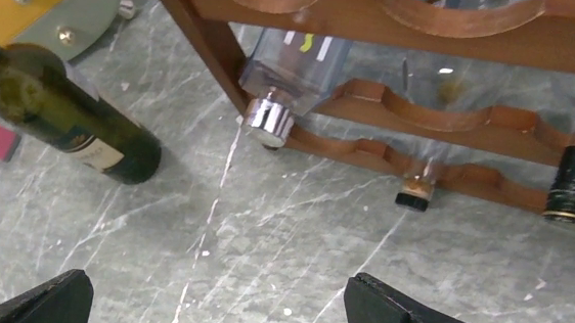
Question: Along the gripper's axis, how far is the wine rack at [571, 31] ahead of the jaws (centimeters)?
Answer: 10.0 centimeters or so.

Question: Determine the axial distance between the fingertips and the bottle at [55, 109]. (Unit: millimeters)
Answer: Close to 245 millimeters.

